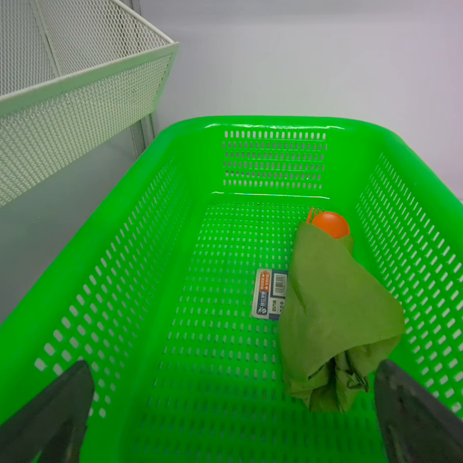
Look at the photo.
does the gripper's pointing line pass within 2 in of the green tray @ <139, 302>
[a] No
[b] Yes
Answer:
a
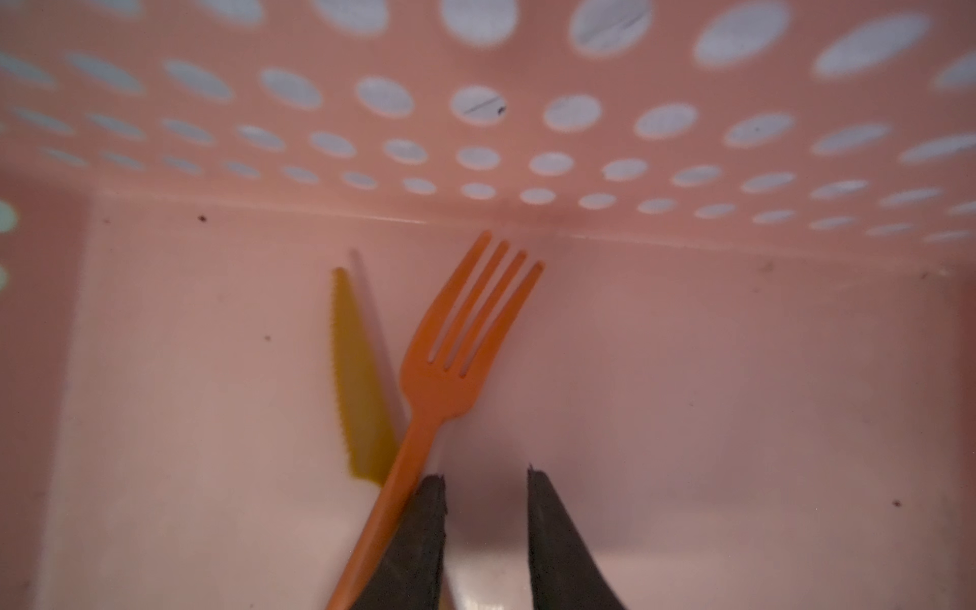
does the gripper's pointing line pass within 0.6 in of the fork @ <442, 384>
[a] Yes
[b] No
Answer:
b
